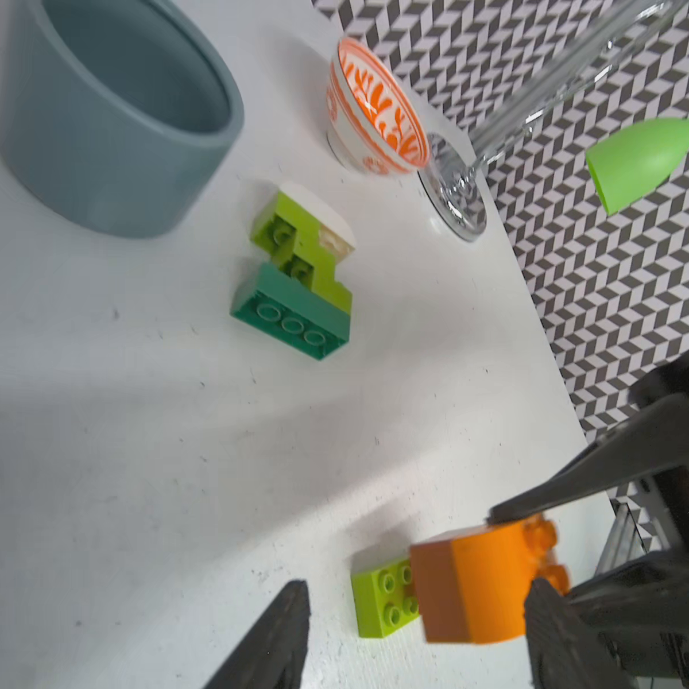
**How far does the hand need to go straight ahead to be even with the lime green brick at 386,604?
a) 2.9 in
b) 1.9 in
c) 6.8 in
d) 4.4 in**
a) 2.9 in

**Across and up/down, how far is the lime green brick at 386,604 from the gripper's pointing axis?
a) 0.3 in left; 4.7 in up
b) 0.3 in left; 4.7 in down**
b) 0.3 in left; 4.7 in down

